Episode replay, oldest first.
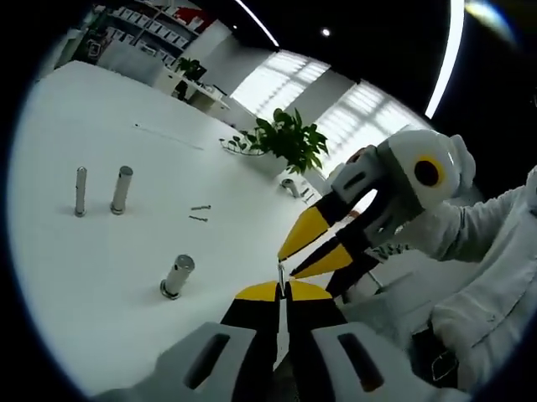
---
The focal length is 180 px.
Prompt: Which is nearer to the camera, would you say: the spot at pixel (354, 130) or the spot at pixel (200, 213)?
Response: The spot at pixel (200, 213).

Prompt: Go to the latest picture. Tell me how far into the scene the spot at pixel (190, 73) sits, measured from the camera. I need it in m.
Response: 2.3 m.

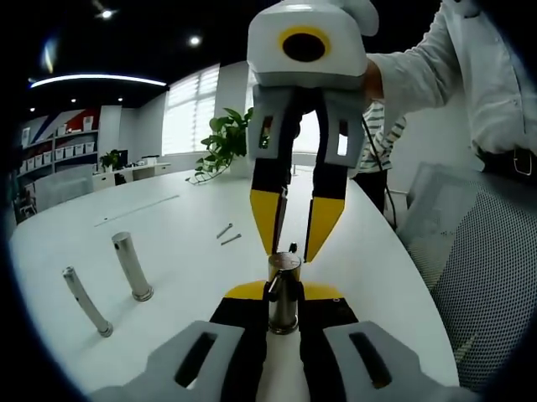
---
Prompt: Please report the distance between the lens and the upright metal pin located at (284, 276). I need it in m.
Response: 0.1 m.

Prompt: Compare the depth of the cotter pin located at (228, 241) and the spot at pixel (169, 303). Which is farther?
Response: The cotter pin located at (228, 241).

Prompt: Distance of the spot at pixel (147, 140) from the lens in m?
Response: 3.5 m.

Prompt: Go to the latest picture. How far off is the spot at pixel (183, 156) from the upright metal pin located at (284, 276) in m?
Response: 3.8 m.

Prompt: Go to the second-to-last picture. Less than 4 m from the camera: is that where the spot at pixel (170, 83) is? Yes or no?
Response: Yes.

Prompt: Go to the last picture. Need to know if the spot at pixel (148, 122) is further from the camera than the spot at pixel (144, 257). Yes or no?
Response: Yes.

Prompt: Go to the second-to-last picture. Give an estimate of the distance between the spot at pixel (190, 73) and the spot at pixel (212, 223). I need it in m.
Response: 3.6 m.

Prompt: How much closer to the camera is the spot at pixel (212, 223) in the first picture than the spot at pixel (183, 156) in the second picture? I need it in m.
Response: 2.9 m.

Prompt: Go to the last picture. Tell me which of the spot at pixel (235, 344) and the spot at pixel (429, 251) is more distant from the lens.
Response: The spot at pixel (429, 251).

